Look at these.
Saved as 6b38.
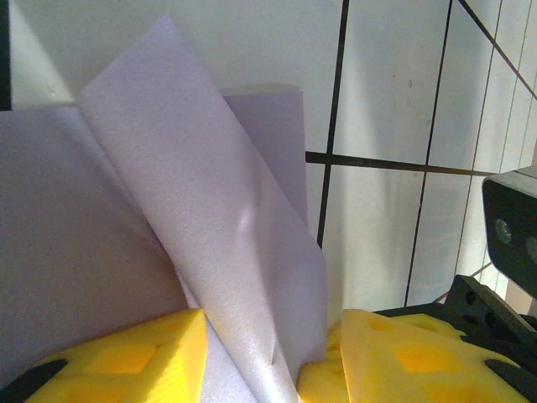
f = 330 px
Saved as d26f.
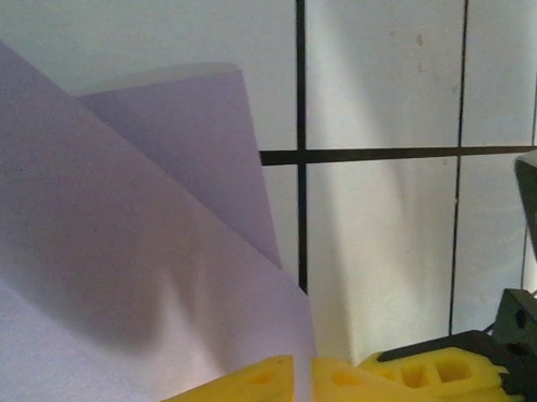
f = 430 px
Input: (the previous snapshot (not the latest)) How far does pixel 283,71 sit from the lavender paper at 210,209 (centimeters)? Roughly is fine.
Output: approx. 5 cm
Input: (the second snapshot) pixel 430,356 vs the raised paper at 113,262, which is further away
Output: pixel 430,356
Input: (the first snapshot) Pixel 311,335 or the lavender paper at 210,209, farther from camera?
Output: pixel 311,335
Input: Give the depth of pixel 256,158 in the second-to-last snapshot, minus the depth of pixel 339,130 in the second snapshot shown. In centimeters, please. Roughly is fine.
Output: -3 cm
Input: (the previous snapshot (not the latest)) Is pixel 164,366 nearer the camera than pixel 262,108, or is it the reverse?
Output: pixel 164,366
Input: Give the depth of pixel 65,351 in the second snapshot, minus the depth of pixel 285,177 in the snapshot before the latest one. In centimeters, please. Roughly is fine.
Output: -3 cm
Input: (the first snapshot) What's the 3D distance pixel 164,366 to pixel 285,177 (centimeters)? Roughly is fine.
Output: approx. 7 cm
